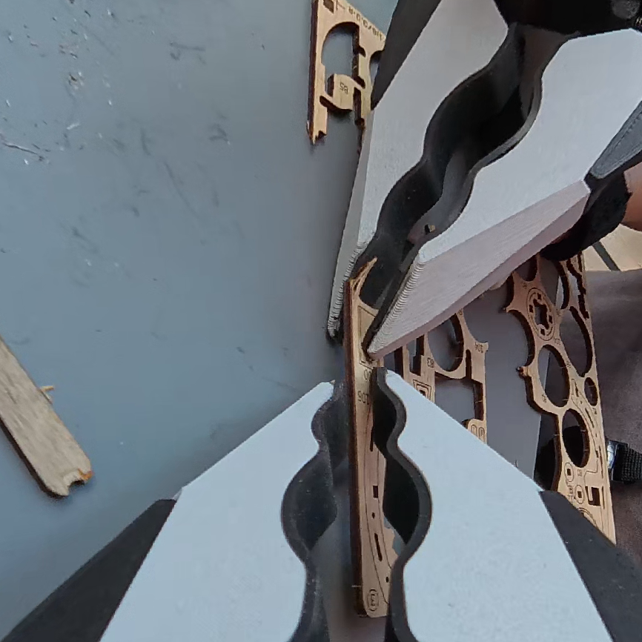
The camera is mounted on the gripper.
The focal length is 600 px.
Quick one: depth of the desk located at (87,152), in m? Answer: The desk located at (87,152) sits about 0.136 meters away.
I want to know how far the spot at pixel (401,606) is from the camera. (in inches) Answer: It's roughly 2.7 inches from the lens.
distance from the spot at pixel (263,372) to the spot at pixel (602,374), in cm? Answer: ~20.9 centimeters
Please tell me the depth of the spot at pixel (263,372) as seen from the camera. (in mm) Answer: 146 millimeters.
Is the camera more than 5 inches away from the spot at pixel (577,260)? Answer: yes
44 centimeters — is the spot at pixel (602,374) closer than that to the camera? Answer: yes
